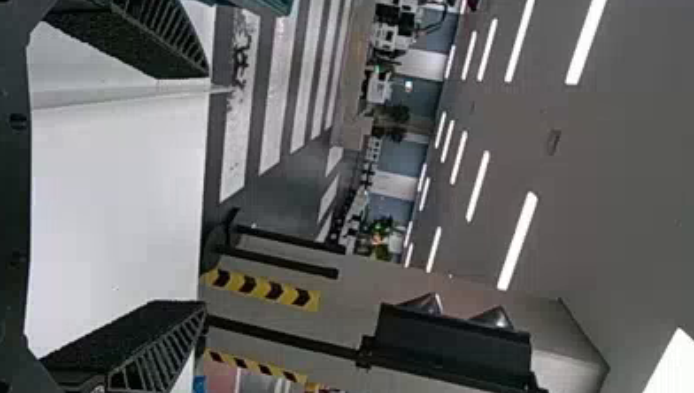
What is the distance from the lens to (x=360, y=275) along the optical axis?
9.947ft

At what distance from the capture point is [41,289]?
0.39 meters

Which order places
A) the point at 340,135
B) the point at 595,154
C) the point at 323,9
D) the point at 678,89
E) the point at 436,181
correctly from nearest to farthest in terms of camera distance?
the point at 678,89 < the point at 595,154 < the point at 323,9 < the point at 340,135 < the point at 436,181

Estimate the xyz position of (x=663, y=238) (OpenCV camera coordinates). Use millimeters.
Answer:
(1822, 240, 2170)

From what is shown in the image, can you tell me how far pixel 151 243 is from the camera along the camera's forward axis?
1.833ft

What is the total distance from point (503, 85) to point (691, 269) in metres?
4.92

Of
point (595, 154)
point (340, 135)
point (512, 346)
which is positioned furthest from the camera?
point (340, 135)

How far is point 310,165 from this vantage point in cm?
555.7

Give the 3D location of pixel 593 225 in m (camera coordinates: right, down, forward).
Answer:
(1.882, 0.223, 2.883)

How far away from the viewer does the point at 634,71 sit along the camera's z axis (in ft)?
9.03

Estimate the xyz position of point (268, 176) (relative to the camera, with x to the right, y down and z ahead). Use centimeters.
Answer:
(-73.8, -19.3, 361.9)

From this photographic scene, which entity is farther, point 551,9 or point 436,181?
point 436,181

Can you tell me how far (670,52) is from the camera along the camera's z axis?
2.42 m

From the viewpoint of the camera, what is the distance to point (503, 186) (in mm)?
5185

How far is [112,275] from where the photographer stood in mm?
487

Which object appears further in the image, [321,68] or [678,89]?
[321,68]

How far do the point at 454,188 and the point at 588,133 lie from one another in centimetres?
527.6

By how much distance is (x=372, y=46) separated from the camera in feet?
29.46

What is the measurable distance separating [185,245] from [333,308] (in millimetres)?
2050

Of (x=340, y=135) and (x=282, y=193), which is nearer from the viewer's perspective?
(x=282, y=193)

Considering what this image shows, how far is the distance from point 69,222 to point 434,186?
11157mm

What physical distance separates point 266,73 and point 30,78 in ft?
9.22

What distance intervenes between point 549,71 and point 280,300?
3972mm
